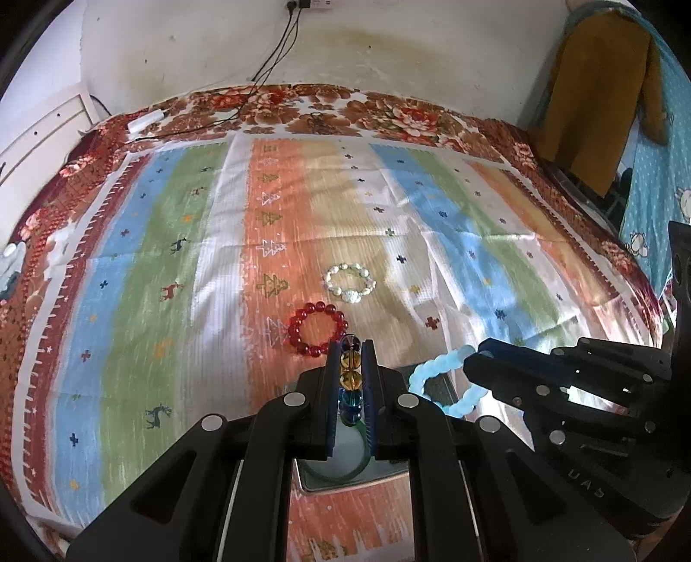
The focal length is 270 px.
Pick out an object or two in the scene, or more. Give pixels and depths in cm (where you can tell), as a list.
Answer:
- pale blue bead bracelet (445, 381)
- striped bedspread (182, 242): 34.0 cm
- red bead bracelet (318, 329)
- white pearl-like bracelet (350, 285)
- green bangle (346, 469)

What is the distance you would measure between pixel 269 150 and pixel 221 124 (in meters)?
0.271

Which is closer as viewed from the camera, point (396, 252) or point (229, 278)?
point (229, 278)

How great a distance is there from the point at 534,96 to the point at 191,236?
156.5 centimetres

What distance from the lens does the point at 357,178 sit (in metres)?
0.525

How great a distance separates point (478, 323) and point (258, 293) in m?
0.297

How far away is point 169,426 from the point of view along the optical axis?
189mm

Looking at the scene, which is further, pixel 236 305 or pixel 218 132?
pixel 218 132

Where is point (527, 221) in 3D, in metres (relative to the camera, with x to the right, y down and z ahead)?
(0.483, -0.174, 0.589)

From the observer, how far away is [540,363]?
0.106 meters

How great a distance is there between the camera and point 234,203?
0.420m

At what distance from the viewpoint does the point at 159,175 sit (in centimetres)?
44.5

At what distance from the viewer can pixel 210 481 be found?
0.045m

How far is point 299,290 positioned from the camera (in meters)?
0.333

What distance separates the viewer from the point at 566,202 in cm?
75.8

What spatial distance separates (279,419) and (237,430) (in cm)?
1.4

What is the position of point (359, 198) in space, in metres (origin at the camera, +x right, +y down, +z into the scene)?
(0.017, -0.163, 0.479)

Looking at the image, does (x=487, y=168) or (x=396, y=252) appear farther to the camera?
(x=487, y=168)
